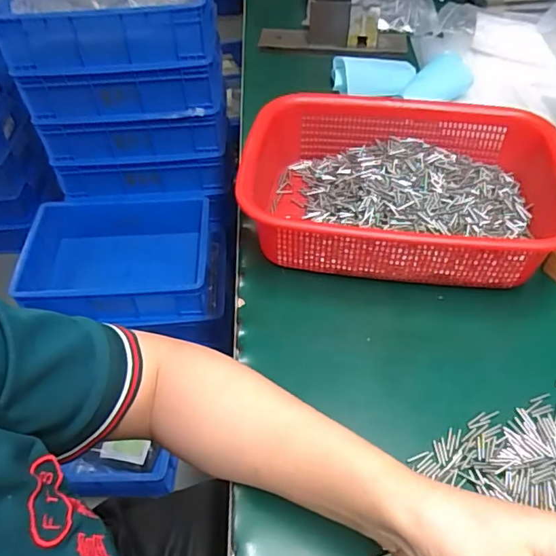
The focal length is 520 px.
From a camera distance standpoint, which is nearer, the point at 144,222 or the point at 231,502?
the point at 231,502

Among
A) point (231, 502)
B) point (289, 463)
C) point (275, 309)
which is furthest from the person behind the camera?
point (275, 309)

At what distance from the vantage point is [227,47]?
7.214 feet

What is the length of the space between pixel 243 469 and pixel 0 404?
14.5 cm

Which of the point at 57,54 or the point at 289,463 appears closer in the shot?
the point at 289,463

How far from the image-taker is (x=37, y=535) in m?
0.241

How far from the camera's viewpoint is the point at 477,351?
0.418 meters

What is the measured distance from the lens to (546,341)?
42.6 centimetres

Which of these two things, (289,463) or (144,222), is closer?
(289,463)

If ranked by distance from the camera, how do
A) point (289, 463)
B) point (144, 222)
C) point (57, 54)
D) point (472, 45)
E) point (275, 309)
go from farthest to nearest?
point (144, 222) → point (57, 54) → point (472, 45) → point (275, 309) → point (289, 463)

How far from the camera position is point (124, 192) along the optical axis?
125.4cm

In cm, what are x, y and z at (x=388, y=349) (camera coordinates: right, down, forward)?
(9.1, 6.0, 42.2)

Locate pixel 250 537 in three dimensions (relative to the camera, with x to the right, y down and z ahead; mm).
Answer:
(-18, 169, 321)

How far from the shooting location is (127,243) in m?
1.315

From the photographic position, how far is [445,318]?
442mm

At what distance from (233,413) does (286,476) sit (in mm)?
51

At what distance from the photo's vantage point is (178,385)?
0.338 metres

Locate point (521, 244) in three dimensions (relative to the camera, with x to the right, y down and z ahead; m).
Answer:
(0.188, -0.025, 0.404)

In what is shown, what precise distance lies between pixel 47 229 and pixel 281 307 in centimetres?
101.0

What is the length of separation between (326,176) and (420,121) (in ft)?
0.361

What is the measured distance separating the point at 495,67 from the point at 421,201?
1.243 ft

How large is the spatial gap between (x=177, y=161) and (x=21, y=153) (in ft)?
1.848

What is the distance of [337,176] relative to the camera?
553 millimetres
